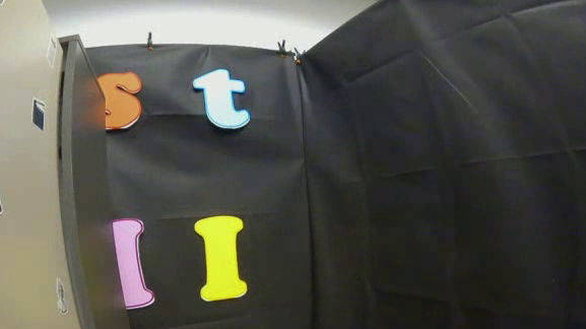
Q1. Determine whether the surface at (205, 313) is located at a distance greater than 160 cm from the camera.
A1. no

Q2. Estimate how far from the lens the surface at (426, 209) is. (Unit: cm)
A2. 80 cm

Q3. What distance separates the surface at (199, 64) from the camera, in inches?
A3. 49 in

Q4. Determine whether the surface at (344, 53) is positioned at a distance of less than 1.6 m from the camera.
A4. yes

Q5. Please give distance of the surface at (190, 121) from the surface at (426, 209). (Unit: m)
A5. 0.85 m

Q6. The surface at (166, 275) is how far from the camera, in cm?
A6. 94 cm

